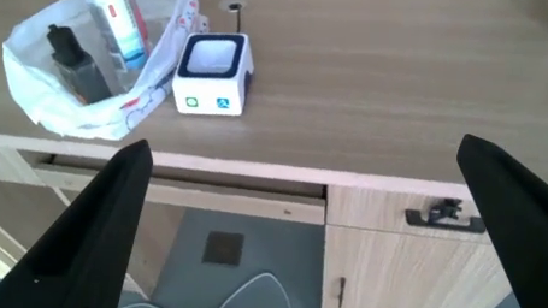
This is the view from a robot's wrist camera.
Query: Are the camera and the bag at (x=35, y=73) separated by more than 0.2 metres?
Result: yes
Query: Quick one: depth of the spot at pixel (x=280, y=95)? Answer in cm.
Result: Estimated at 59.2 centimetres.
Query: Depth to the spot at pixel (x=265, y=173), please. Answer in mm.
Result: About 508 millimetres from the camera.
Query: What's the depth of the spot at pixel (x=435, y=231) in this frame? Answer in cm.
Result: 54.7 centimetres from the camera.
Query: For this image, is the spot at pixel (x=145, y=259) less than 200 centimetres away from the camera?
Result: yes
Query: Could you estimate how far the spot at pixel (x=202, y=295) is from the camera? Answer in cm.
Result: Somewhere near 108.7 centimetres.
